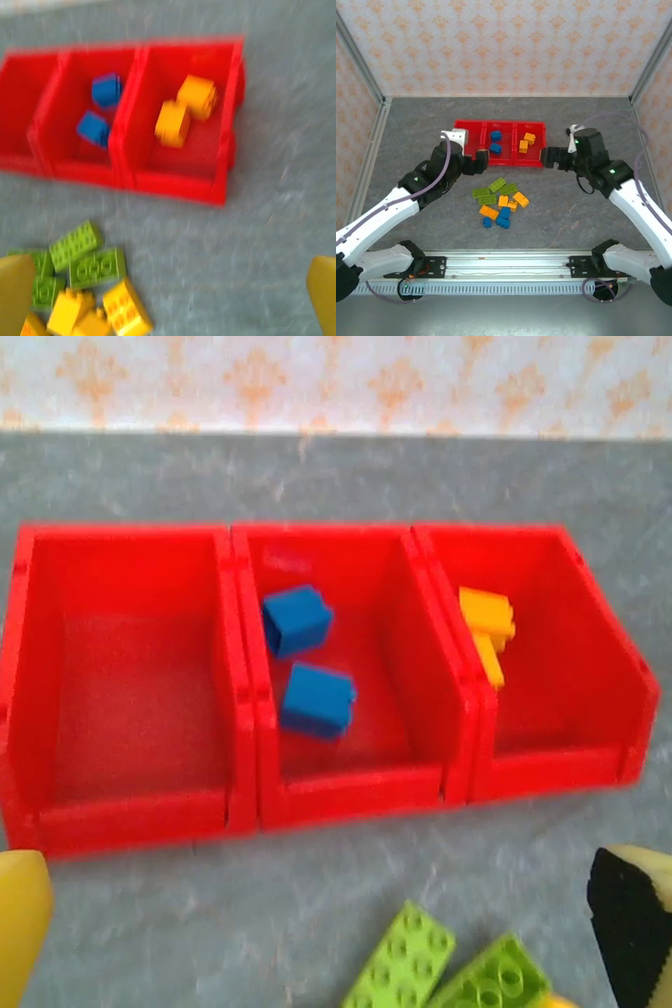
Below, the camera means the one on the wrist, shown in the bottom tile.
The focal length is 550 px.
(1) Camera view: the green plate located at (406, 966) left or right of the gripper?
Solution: Right
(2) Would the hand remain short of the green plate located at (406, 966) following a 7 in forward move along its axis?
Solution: No
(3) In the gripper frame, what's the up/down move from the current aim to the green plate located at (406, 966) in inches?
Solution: Down by 7.1 in
